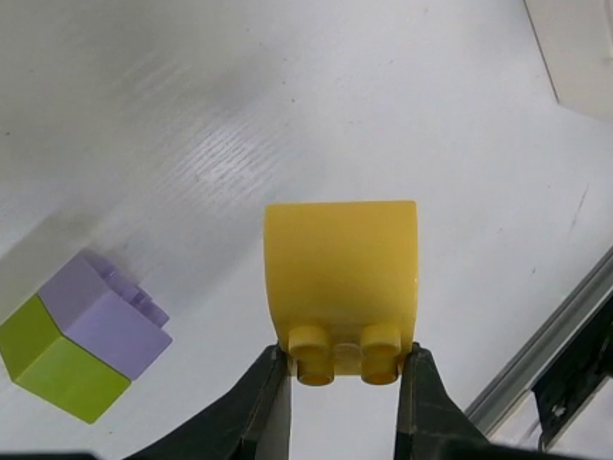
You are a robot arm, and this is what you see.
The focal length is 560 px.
> Exercise: find the lateral displacement from the fingertips to the lime green lego located at <46, 363>. Reply in plain English.
0.084 metres to the left to line up with the lime green lego located at <46, 363>.
> To center the gripper on the purple brick located at <96, 306>, go left or right? Reply in plain English.
For the purple brick located at <96, 306>, it's left.
> How far should I advance the hand so its fingertips are level with the purple brick located at <96, 306>? Reply in plain English.
The purple brick located at <96, 306> is 0.022 metres ahead.
> what is distance of the lime green lego located at <46, 363> to the camera
Reply in plain English.
0.163 metres, roughly.
